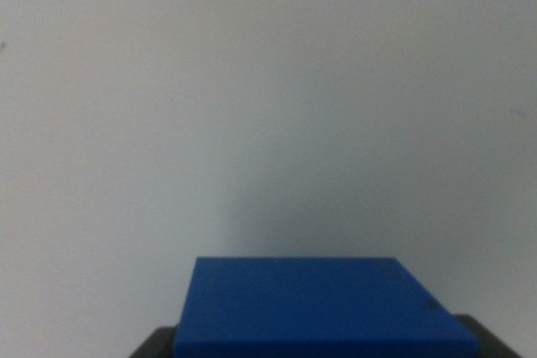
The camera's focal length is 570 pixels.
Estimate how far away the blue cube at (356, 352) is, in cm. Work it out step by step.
Real span ≈ 5.3 cm
Edges: (173, 352), (474, 352)
Apparent span = 474 − 173 = 301 px
Distance from the camera = focal length × real span / apparent span = 570 × 5.3 / 301 = 10.0 cm
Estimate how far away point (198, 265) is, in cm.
14.3
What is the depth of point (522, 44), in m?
0.171
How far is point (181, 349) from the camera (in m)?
0.098
